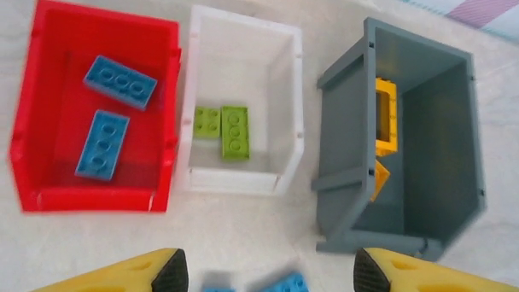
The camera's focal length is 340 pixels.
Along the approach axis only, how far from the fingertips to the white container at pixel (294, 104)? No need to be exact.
10 inches.

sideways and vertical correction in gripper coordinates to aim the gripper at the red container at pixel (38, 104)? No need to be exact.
You'd move 8 inches left and 1 inch down.

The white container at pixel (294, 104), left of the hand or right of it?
Right.

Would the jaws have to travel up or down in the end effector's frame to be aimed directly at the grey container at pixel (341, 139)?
It's down.

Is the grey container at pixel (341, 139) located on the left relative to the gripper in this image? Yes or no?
No.

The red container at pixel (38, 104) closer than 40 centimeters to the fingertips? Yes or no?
Yes.

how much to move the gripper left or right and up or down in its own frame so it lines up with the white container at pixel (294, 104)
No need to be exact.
Right by 1 inch, down by 2 inches.

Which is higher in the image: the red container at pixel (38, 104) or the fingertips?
In the image, the red container at pixel (38, 104) appears higher than the fingertips.

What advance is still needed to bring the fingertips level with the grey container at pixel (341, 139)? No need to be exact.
11 inches.

